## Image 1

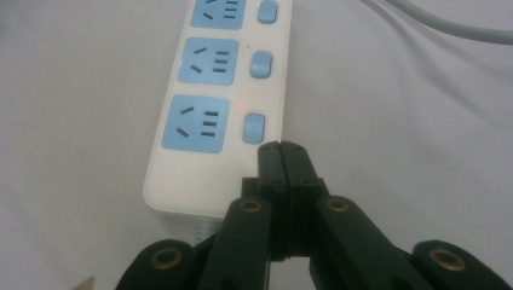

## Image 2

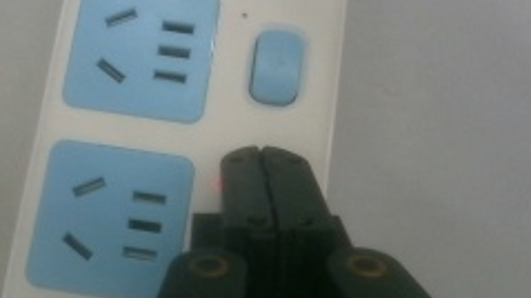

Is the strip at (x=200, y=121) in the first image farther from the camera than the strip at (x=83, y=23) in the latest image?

yes

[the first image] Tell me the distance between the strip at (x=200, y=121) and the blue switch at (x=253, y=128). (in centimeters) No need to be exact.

3

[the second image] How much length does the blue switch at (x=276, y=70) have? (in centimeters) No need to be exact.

2

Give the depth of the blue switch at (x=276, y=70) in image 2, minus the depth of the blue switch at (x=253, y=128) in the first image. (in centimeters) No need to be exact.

-3

